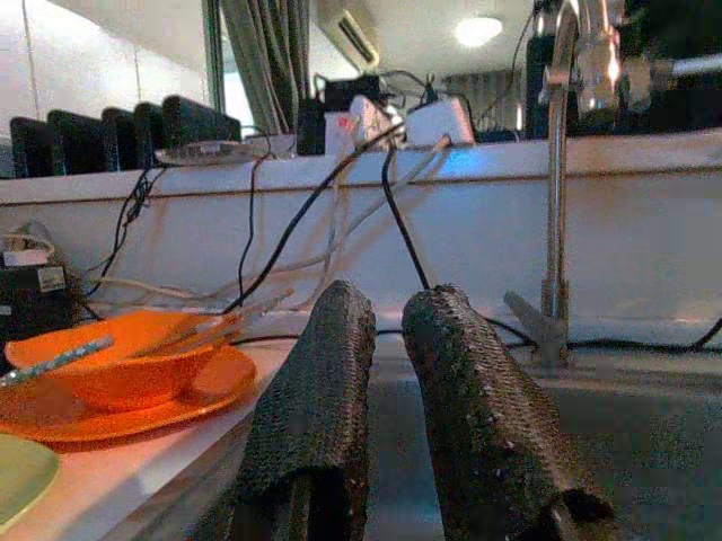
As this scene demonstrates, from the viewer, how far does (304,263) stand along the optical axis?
52.9cm

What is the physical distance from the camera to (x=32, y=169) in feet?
2.44

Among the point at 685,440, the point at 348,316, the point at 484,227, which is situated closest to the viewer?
the point at 348,316

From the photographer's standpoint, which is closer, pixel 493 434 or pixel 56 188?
pixel 493 434

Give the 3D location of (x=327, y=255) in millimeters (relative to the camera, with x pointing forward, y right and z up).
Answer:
(553, -38, 14)

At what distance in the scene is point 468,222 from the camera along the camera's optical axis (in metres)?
0.52

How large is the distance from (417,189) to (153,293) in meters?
0.40

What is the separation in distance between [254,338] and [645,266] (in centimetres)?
45.9

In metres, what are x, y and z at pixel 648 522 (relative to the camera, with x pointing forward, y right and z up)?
(0.411, 0.263, -0.232)

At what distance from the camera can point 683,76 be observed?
269 millimetres

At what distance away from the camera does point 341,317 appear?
0.293 feet

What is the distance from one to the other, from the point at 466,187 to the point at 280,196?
0.23m

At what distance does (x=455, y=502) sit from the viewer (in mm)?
66

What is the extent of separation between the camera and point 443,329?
0.270 ft

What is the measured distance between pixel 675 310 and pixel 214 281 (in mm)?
549

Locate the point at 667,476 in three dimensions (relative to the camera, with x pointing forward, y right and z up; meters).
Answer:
(0.401, 0.274, -0.186)

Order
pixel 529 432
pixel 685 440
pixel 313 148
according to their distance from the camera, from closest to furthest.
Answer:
pixel 529 432 < pixel 685 440 < pixel 313 148

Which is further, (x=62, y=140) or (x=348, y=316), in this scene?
(x=62, y=140)

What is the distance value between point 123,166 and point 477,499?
77.4 centimetres

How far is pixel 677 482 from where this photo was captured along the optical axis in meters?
0.40

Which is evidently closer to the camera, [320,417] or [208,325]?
[320,417]

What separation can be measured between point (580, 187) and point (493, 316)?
0.17m

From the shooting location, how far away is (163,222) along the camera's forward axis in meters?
0.64
